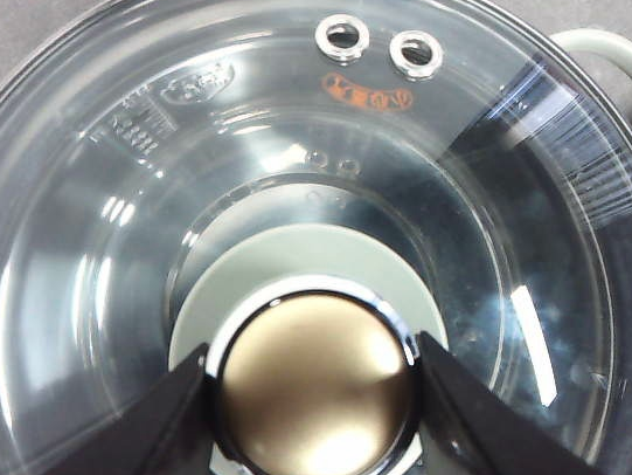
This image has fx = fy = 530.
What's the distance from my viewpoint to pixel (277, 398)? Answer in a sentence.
It's about 96 mm away.
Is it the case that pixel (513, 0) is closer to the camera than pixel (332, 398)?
nope
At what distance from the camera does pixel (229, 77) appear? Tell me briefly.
Estimated at 198 mm.
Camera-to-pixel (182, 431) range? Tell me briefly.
Roughly 86 mm from the viewpoint.
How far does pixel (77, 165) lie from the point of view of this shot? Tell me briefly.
Roughly 196 mm.
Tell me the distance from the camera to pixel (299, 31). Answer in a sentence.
The camera is 182 mm from pixel (299, 31).
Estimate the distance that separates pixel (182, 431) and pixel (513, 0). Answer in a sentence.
My estimate is 319 mm.
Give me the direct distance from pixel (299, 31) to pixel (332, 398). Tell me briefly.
Straight line: 132 mm.
